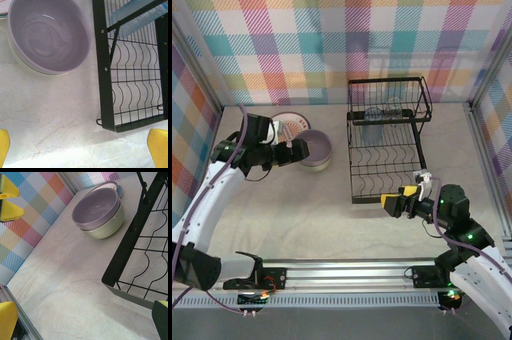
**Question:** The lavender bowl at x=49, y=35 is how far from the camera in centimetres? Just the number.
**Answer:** 29

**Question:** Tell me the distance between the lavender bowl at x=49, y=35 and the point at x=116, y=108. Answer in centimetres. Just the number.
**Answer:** 28

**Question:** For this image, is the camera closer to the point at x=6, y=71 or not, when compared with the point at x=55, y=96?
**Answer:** yes

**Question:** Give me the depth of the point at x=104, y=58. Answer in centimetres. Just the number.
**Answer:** 35

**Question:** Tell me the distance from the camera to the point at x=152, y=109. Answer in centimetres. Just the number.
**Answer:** 50

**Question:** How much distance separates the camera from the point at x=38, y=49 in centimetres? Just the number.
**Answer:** 29

